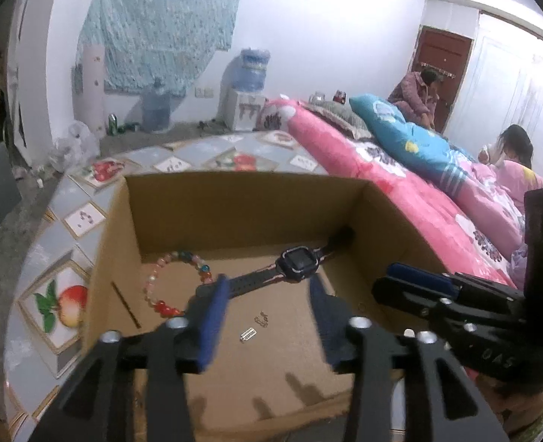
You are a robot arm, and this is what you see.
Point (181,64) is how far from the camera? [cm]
149.0
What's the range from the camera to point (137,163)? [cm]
40.2
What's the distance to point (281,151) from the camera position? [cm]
55.0
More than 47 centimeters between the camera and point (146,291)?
Nope.
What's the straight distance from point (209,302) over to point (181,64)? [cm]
206.5
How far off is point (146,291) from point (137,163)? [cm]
29.9
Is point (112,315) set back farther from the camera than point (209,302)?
Yep.
